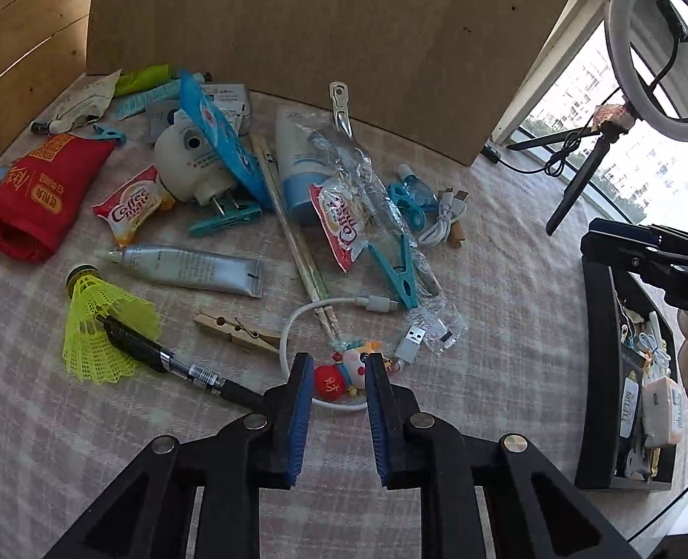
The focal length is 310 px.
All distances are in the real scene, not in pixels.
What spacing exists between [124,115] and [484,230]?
396mm

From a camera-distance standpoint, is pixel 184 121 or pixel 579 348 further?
pixel 579 348

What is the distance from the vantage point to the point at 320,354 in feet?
0.62

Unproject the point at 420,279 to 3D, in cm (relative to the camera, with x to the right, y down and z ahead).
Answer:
(5.9, 0.0, 23.1)

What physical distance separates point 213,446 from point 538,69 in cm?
49.8

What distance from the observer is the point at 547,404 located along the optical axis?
0.22m

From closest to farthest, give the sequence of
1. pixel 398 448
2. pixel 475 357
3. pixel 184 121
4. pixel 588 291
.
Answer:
pixel 398 448
pixel 184 121
pixel 475 357
pixel 588 291

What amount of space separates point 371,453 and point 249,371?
0.09 metres

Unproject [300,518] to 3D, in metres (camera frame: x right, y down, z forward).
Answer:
(-0.025, 0.139, 0.138)

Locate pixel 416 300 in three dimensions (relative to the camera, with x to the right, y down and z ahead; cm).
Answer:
(5.1, 1.5, 21.1)

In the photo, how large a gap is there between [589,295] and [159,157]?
48.1 centimetres

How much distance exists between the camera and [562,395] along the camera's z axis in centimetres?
23.3

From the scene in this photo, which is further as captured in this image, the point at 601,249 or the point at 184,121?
the point at 184,121

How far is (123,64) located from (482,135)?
455 millimetres

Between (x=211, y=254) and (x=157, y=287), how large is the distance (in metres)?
0.04

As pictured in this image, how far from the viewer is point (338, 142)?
228mm

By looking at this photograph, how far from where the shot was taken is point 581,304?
0.30 metres

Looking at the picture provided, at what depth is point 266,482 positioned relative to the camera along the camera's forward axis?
0.06 meters

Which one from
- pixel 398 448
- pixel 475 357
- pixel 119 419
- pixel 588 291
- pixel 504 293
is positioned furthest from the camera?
pixel 588 291

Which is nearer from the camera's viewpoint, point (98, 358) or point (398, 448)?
point (398, 448)

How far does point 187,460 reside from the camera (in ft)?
0.20

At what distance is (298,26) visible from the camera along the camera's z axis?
0.23 m

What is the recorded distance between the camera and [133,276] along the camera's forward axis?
16.9 centimetres
